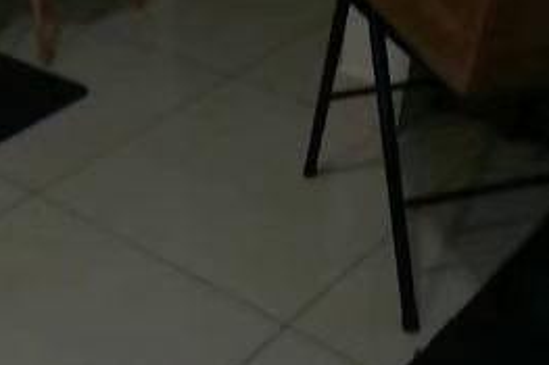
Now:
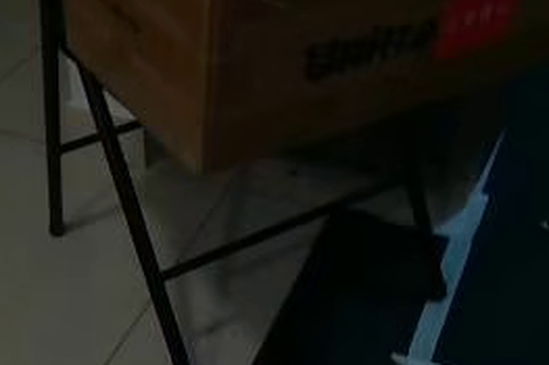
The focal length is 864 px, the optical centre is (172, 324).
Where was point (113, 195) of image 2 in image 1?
[364, 153]
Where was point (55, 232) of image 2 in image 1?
[307, 174]
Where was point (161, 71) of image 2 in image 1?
[447, 7]
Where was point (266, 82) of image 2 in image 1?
[537, 20]
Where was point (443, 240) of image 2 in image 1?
out of view
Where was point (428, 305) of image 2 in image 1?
out of view
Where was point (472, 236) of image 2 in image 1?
out of view
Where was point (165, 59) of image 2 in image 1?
out of view
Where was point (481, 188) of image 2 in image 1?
out of view
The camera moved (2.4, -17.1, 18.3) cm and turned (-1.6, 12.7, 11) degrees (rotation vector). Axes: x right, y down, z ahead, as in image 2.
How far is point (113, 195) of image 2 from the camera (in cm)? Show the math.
Match in image 1: (364, 153)
Lens distortion: small
Corrected for the turn = (364, 153) rotated by (1.6, -12.7, -11) degrees = (133, 117)
Disparity in y = 117 - 195 = -78 px
Pixels from centre = 117 - 324 = -207 px
Depth = (focal length * move down - pixels from centre * move ahead) / disparity = (864 * (-17.1) - (-207) * 18.3) / (-78) = (-14774.4 - (-3788.1)) / (-78) = -10986.3 / (-78) = 140.8 cm
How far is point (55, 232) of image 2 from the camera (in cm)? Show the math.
Match in image 1: (307, 174)
Lens distortion: small
Corrected for the turn = (307, 174) rotated by (1.6, -12.7, -11) degrees = (82, 145)
Disparity in y = 145 - 232 = -87 px
Pixels from centre = 145 - 324 = -179 px
Depth = (focal length * move down - pixels from centre * move ahead) / disparity = (864 * (-17.1) - (-179) * 18.3) / (-87) = (-14774.4 - (-3275.7)) / (-87) = -11498.7 / (-87) = 132.2 cm
